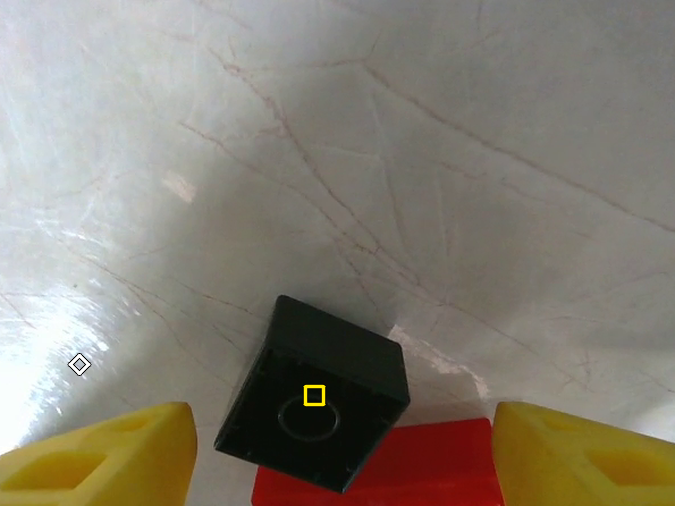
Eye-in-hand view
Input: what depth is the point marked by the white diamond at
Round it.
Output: 12 centimetres
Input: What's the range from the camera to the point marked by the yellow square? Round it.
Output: 9 centimetres
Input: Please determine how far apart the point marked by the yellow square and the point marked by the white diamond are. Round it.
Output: 7 centimetres
